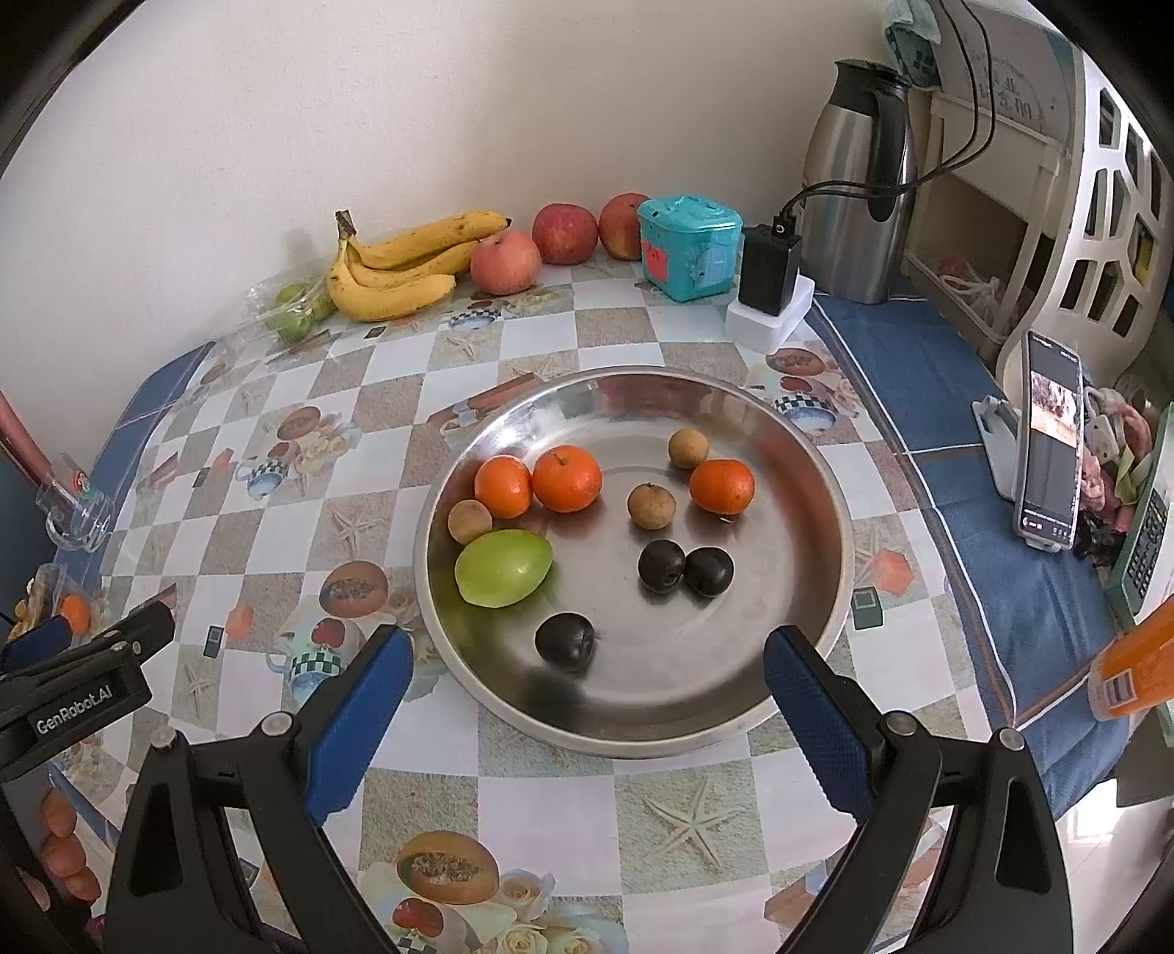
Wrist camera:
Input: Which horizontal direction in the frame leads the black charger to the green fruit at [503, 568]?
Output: Left
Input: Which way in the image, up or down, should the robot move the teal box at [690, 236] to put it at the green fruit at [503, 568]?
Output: Down
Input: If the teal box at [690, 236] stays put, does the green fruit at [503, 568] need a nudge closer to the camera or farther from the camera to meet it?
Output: Farther
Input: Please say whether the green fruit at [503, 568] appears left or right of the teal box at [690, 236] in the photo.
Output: Left
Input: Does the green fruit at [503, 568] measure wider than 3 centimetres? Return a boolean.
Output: True
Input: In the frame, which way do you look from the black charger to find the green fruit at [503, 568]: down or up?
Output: Down
